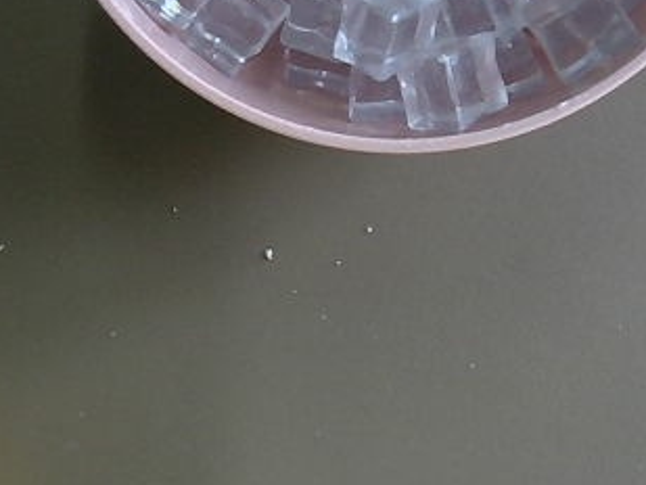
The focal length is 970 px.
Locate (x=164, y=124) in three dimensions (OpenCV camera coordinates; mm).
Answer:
(-58, -43, 351)

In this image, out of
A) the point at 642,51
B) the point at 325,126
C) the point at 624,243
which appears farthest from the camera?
the point at 624,243

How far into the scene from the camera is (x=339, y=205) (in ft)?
1.148

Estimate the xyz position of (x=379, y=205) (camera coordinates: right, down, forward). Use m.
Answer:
(0.020, -0.013, 0.349)

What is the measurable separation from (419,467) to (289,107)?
0.142 m

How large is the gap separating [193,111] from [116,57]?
0.112 ft

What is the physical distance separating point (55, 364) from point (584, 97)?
21.1 centimetres

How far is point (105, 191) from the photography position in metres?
0.352

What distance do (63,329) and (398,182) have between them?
0.133m

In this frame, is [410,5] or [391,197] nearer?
[410,5]

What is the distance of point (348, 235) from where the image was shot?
35.0 centimetres

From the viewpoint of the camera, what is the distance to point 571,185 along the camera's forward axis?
34.8 cm

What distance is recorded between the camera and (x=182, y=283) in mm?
351

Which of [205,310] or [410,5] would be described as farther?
[205,310]

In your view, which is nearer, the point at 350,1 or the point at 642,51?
the point at 642,51

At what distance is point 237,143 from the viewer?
351mm

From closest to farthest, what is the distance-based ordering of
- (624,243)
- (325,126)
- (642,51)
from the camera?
(642,51), (325,126), (624,243)

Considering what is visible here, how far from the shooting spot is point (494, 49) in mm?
277

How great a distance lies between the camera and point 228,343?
0.351 m

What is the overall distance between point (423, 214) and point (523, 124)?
3.97 inches

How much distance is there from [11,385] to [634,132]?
243 millimetres

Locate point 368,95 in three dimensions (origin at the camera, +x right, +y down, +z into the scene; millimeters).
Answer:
(14, -44, 292)

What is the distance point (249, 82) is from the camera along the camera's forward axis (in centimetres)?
29.8
